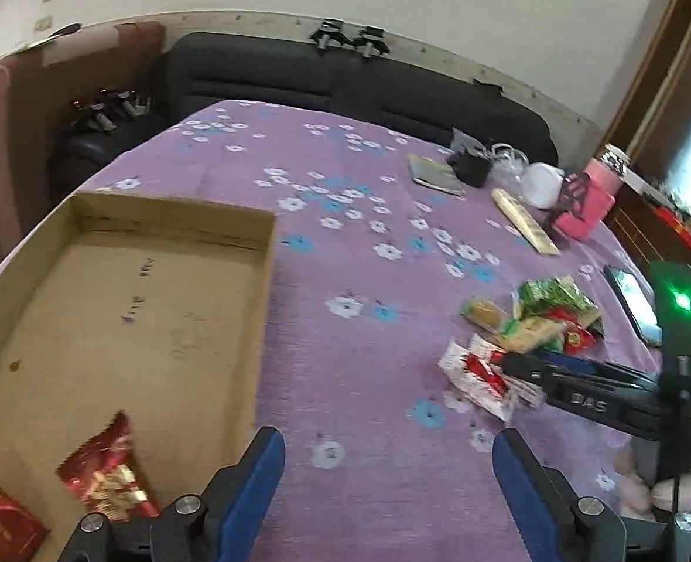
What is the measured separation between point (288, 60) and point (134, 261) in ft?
4.436

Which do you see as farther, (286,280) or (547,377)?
(286,280)

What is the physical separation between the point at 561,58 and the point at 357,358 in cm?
188.7

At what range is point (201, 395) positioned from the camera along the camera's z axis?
187 mm

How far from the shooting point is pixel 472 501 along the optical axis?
0.562ft

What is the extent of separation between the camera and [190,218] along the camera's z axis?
0.912 ft

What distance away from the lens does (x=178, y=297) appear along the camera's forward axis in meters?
0.237

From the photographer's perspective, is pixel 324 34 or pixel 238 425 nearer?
pixel 238 425

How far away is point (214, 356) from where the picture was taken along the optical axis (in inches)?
8.28

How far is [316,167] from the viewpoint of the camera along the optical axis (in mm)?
466

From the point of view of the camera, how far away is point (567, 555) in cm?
4.8

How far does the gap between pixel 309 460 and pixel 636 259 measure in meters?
1.349

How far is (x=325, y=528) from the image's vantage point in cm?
14.8

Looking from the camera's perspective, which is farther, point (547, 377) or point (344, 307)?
point (344, 307)

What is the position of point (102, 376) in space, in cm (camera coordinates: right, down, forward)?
(-14.9, 5.0, 17.6)

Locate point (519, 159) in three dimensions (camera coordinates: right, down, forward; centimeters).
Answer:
(30.0, -23.0, 56.7)

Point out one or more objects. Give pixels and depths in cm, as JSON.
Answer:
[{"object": "phone", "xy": [635, 302], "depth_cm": 40.2}, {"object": "cardboard tray", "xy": [263, 308], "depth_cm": 20.5}, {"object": "green light", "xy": [681, 301], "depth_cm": 13.1}]

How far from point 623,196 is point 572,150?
1.930 ft
